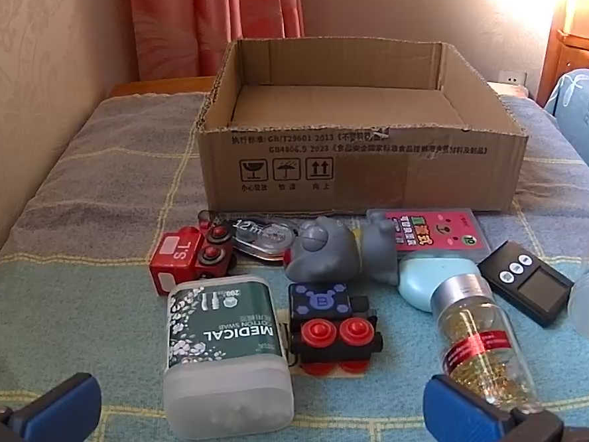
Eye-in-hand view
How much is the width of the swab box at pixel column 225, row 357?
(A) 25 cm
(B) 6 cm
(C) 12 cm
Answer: B
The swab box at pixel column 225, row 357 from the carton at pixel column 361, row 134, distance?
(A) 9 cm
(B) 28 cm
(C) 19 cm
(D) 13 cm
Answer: C
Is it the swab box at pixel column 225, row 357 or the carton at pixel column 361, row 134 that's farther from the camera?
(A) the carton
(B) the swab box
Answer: A
